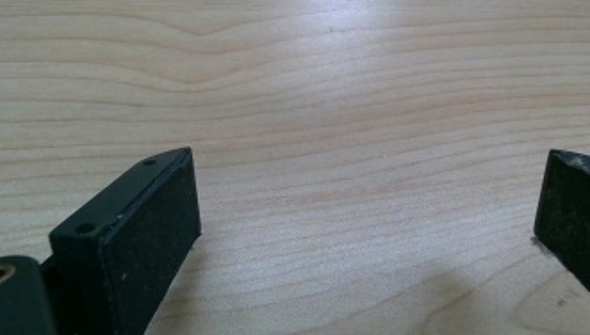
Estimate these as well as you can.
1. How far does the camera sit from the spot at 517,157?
That's 131 mm.
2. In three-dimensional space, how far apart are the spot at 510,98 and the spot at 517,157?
approx 29 mm
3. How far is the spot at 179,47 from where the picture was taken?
It's 146 mm away.
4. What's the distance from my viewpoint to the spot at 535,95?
Somewhere near 148 mm.
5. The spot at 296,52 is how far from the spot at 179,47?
That's roughly 44 mm.
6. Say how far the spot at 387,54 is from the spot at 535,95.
About 62 mm, straight-line.
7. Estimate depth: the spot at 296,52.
It's 150 mm away.
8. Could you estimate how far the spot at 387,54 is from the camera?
Maybe 153 mm.
